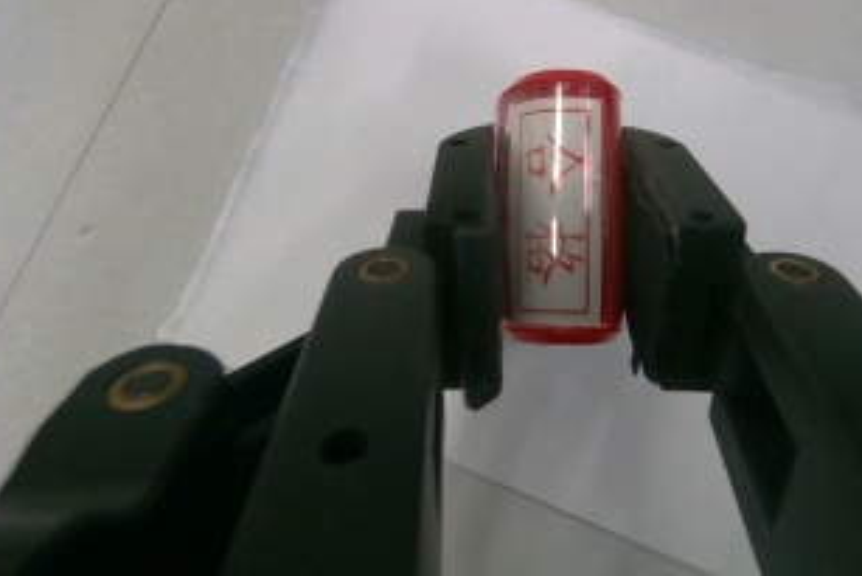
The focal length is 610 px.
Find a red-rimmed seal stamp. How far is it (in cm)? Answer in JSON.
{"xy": [560, 231], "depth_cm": 10.3}
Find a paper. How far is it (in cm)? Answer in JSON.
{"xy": [765, 139], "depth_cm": 14.1}
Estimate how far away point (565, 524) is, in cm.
13.3
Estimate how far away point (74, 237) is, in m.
0.13
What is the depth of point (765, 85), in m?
0.14
